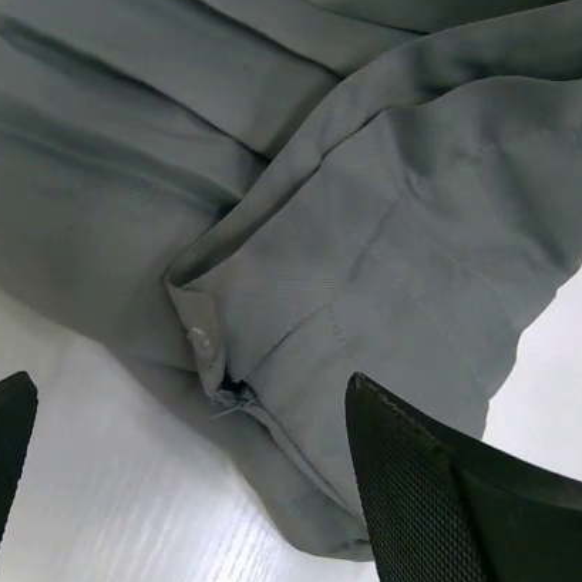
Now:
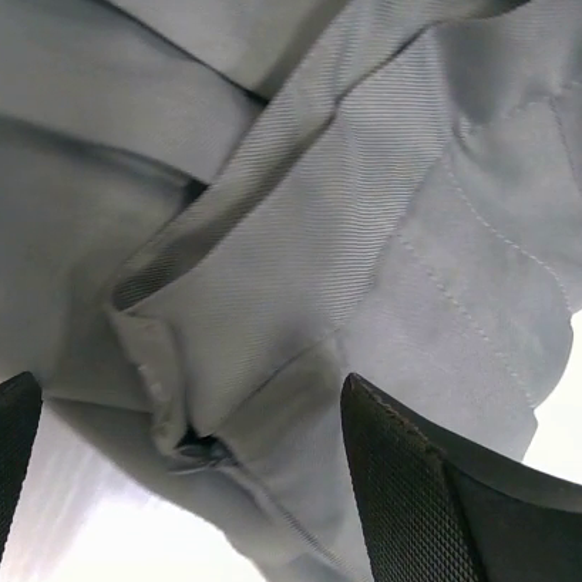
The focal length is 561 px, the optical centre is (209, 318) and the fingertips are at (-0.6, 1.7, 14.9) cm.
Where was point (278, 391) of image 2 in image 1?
[288, 349]
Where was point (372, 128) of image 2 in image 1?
[347, 176]
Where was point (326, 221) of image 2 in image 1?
[318, 234]
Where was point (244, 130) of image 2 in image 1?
[256, 175]
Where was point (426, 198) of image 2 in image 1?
[388, 225]
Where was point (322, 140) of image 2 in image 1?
[313, 180]
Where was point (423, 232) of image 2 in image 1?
[388, 248]
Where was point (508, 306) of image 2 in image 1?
[455, 305]
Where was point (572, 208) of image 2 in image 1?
[502, 238]
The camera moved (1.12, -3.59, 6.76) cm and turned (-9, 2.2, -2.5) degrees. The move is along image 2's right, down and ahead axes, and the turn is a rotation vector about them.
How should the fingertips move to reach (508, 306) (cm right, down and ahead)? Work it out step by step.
Same point in image 1: (455, 305)
Lens distortion: small
Corrected for the turn = (455, 305) rotated by (9, -2.2, 2.5) degrees = (435, 227)
Disparity in y = 227 - 306 = -79 px
Pixels from centre = 227 - 318 = -91 px
Depth = (focal length * move down - pixels from centre * move ahead) / disparity = (561 * (-3.59) - (-91) * 6.76) / (-79) = (-2013.99 - (-615.16)) / (-79) = -1398.83 / (-79) = 17.7 cm
Right of the camera = (x - centre x) * depth / focal length = (508 - 209) * 17.7 / 561 = 9.4 cm
Down from the camera = (y - centre y) * depth / focal length = (306 - 318) * 17.7 / 561 = -0.4 cm
Offset = (right, down, depth) - fingertips = (9.4, -0.4, 17.7) - (-0.6, 1.7, 14.9) = (10.0, -2.1, 2.8) cm
Between the fingers? no
